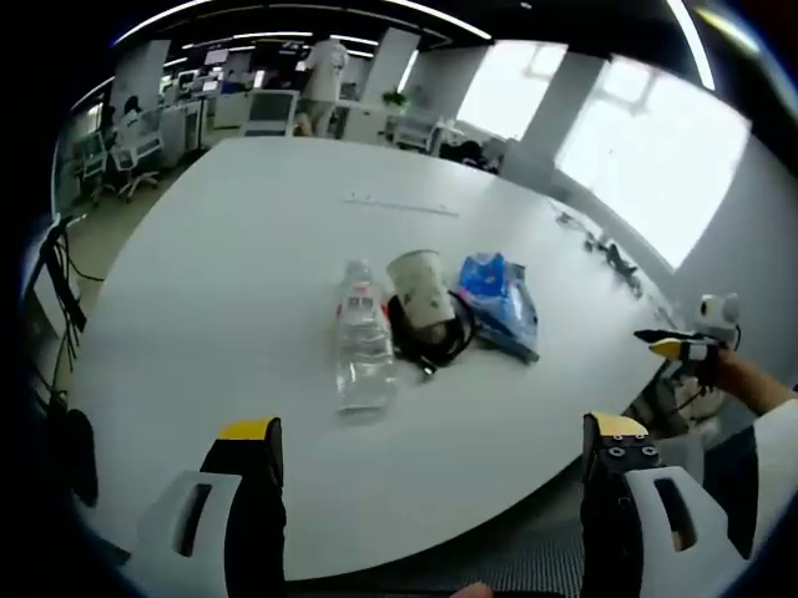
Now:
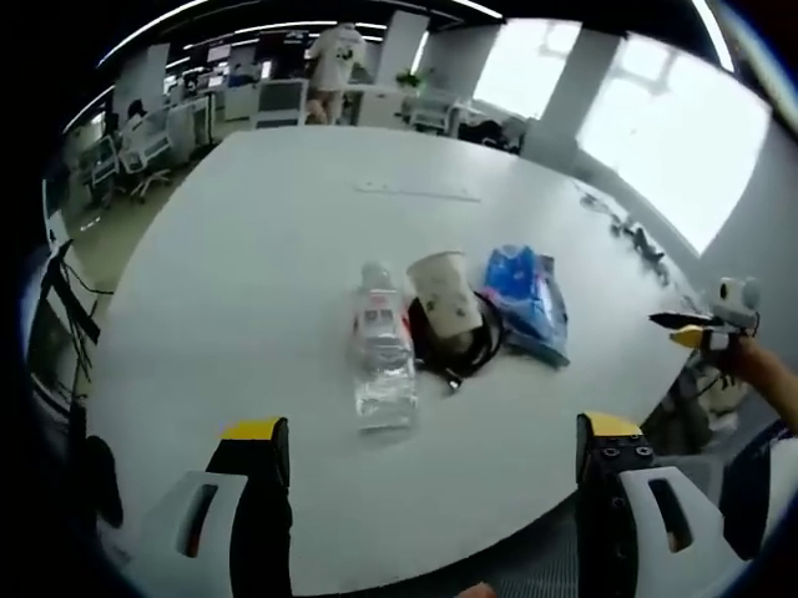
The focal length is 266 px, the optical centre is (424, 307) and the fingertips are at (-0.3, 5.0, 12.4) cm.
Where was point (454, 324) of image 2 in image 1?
[429, 315]
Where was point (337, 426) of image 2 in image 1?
[319, 408]
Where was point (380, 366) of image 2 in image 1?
[361, 349]
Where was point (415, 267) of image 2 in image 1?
[394, 264]
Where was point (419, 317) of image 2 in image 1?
[397, 310]
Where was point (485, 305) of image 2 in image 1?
[458, 303]
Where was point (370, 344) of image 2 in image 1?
[352, 328]
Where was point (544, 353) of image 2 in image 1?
[514, 348]
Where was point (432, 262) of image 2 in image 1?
[409, 258]
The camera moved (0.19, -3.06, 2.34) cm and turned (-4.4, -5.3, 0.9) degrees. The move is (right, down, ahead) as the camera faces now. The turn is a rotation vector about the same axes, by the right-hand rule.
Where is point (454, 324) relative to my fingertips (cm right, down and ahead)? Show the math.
In image 1: (429, 315)
Lens distortion: small
With the camera's turn undone = (429, 315) rotated by (4.4, 5.3, -0.9) degrees = (454, 294)
Shift in y = 294 - 324 = -30 px
Pixels from centre = 294 - 307 = -13 px
Depth = (focal length * move down - pixels from centre * move ahead) / shift = (266 * (-3.06) - (-13) * 2.34) / (-30) = (-813.96 - (-30.42)) / (-30) = -783.54 / (-30) = 26.1 cm
Right of the camera = (x - centre x) * depth / focal length = (454 - 424) * 26.1 / 266 = 2.9 cm
Down from the camera = (y - centre y) * depth / focal length = (324 - 307) * 26.1 / 266 = 1.7 cm
From the fingertips = (right, down, depth) - fingertips = (2.9, 1.7, 26.1) - (-0.3, 5.0, 12.4) = (3.2, -3.3, 13.7) cm
If I closed now, would that point be between the fingertips? no
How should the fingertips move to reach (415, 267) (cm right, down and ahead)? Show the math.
In image 1: (394, 264)
Lens distortion: small
With the camera's turn undone = (394, 264) rotated by (4.4, 5.3, -0.9) degrees = (418, 243)
Shift in y = 243 - 267 = -24 px
Pixels from centre = 243 - 307 = -64 px
Depth = (focal length * move down - pixels from centre * move ahead) / shift = (266 * (-3.06) - (-64) * 2.34) / (-24) = (-813.96 - (-149.76)) / (-24) = -664.2 / (-24) = 27.7 cm
Right of the camera = (x - centre x) * depth / focal length = (415 - 424) * 27.7 / 266 = -0.9 cm
Down from the camera = (y - centre y) * depth / focal length = (267 - 307) * 27.7 / 266 = -4.2 cm
From the fingertips = (right, down, depth) - fingertips = (-0.9, -4.2, 27.7) - (-0.3, 5.0, 12.4) = (-0.6, -9.2, 15.3) cm
If I closed now, would that point be between the fingertips? no
